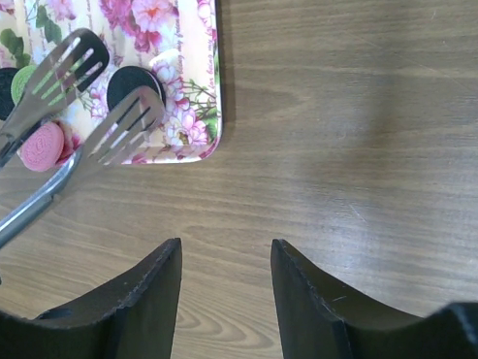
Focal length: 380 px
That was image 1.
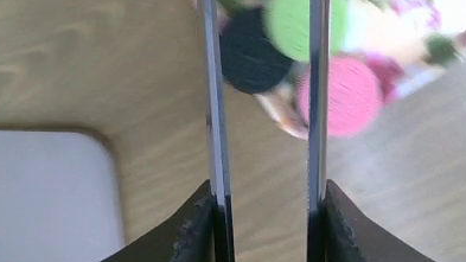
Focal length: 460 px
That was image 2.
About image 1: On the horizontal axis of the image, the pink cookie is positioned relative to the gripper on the left.
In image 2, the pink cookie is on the right.
